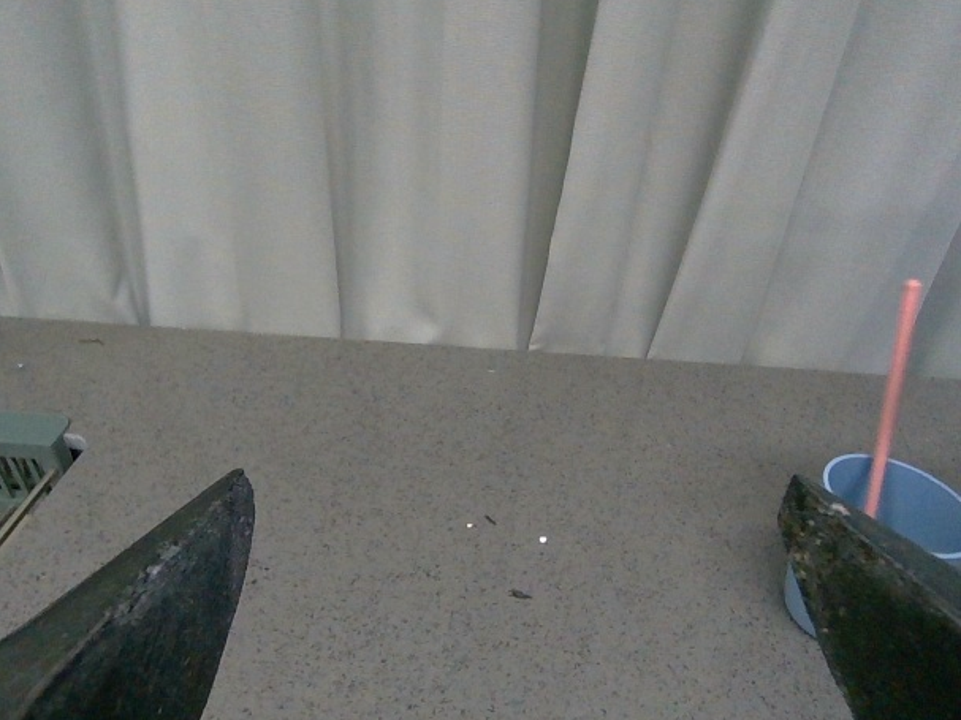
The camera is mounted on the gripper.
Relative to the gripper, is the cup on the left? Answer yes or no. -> No
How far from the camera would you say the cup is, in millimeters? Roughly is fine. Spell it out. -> Three hundred seventy-eight millimetres
